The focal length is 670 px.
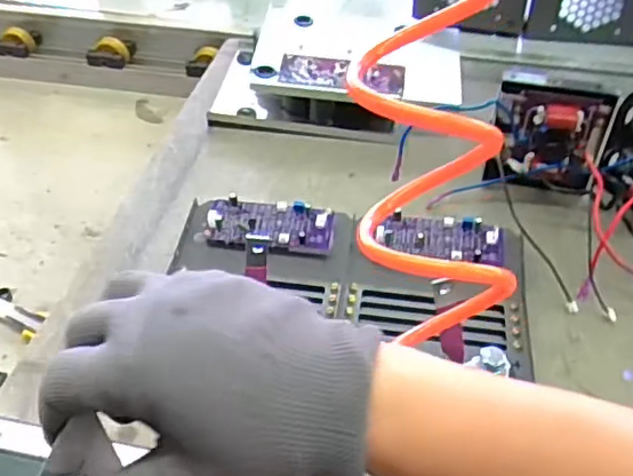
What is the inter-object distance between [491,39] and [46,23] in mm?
655

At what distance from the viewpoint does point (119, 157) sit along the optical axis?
85.5cm

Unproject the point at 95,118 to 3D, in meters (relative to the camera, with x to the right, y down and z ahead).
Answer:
(-0.305, -0.165, 0.918)

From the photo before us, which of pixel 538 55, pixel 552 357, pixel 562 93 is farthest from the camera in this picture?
pixel 538 55

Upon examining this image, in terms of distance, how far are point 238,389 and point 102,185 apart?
0.628 meters

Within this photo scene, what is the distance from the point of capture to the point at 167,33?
38.03 inches

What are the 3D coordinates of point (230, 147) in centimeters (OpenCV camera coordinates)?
(-9.5, -10.0, 73.2)

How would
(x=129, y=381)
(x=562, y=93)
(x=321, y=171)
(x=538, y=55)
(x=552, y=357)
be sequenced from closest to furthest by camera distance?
1. (x=129, y=381)
2. (x=552, y=357)
3. (x=562, y=93)
4. (x=321, y=171)
5. (x=538, y=55)

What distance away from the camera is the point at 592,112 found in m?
0.599

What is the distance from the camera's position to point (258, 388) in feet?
0.759

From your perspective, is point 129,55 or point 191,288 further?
point 129,55

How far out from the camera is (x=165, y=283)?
26.8 cm

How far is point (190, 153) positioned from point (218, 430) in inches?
20.65

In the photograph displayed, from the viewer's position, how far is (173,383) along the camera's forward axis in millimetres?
231

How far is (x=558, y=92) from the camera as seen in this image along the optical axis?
1.960 feet

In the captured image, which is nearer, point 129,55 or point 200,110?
point 200,110

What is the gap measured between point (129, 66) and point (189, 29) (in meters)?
0.101

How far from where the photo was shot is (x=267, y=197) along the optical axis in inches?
26.39

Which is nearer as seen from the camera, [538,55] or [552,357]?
[552,357]

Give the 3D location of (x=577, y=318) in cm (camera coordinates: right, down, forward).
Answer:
(21.8, 6.7, 55.7)

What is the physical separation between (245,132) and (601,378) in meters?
0.446

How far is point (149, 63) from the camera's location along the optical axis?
37.08 inches

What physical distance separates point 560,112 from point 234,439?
0.481 meters
